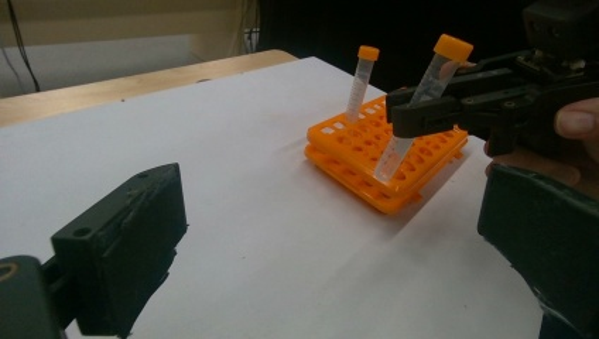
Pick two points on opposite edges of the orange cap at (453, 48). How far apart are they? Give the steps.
Real span ≈ 1.9 cm
Edge pixels: (438, 42), (468, 55)
Apparent span = √((468 − 438)² + (55 − 42)²) = 33 px
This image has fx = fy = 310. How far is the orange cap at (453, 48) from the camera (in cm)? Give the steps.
Depth = focal length × real span / apparent span = 310 × 1.9 / 33 = 17.8 cm
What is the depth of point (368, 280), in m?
0.259
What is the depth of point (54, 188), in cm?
27.3
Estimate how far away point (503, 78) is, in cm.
21.8
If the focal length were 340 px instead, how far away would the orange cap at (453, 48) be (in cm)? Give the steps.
Depth = focal length × real span / apparent span = 340 × 1.9 / 33 = 19.6 cm
